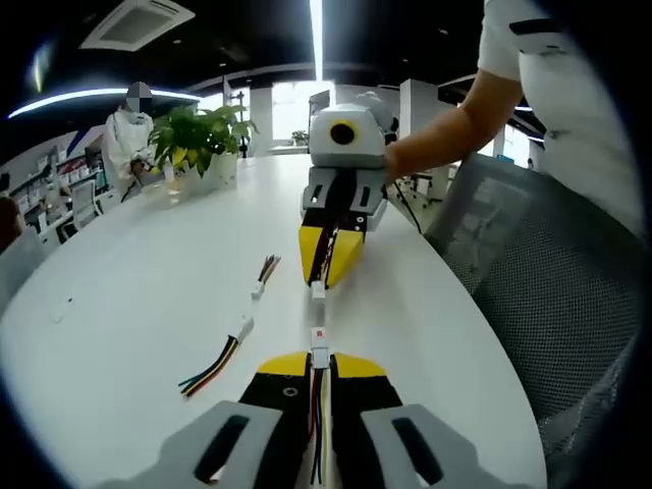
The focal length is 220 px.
<question>For the point at <215, 153> and the point at <334, 312>, how much farther from the camera is the first (centimeters)? Answer in a sentence.</question>
<answer>The point at <215, 153> is farther by 36.6 centimetres.</answer>
<question>please estimate depth for the point at <427, 386>
(in centimeters) Answer in a sentence.</question>
<answer>The point at <427, 386> sits about 12.3 centimetres away.</answer>
<question>Under 10 centimetres from the camera, the point at <268, 416>? Write 1 for yes and 0 for no.</question>
<answer>1</answer>
<question>Distance between the point at <215, 153> and the point at <191, 201> please
(in centimeters) Tell me briefly.</question>
<answer>Just about 16.8 centimetres.</answer>
<question>How much is the distance from the point at <427, 386> to the point at <242, 317> (centimeters)? Tell me briefly.</question>
<answer>About 16.3 centimetres apart.</answer>
<question>Find the depth of the point at <381, 221>. (in centimeters) Answer in a sentence.</question>
<answer>It's roughly 38.8 centimetres from the lens.</answer>
